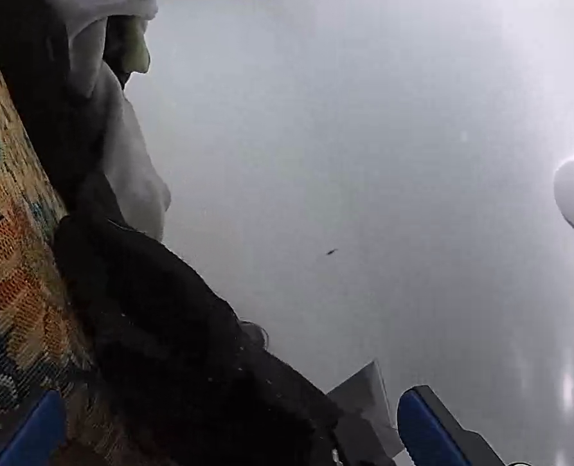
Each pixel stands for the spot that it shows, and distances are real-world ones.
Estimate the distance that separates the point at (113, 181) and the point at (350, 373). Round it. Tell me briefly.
It comes to 3.5 metres.
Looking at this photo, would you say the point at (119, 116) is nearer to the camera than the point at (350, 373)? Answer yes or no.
yes
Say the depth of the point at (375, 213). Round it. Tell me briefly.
Roughly 3.2 metres from the viewpoint.
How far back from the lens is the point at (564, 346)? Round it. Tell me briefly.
It's about 2.1 metres away.
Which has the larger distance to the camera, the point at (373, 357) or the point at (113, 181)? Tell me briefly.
Looks like the point at (373, 357).
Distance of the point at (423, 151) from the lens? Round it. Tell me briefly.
2.5 metres or so.
